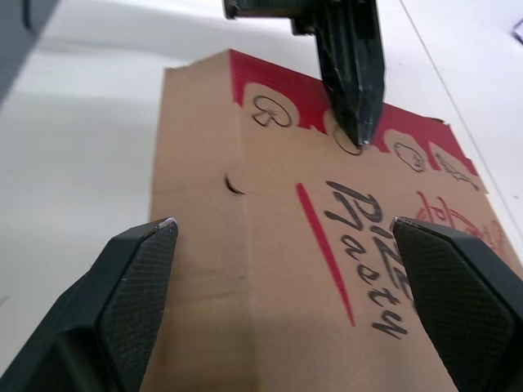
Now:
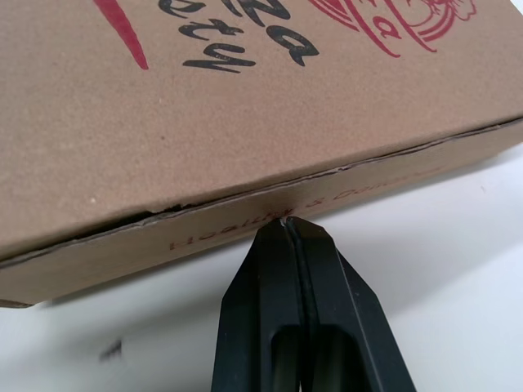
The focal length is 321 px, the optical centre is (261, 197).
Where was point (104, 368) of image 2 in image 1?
out of view
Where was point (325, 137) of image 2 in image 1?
out of view
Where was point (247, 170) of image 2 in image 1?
out of view
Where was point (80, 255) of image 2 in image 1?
out of view
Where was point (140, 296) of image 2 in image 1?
out of view
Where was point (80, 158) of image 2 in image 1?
out of view
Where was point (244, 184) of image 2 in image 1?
out of view
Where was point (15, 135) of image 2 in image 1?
out of view
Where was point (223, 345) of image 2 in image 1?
out of view
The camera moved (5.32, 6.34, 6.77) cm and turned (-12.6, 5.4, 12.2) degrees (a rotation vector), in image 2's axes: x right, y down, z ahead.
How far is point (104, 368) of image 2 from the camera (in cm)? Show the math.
In image 1: out of view, so can't triangulate
Depth by eye ≈ 10.0 cm
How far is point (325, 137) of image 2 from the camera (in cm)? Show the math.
In image 1: out of view, so can't triangulate
Depth by eye ≈ 7.5 cm
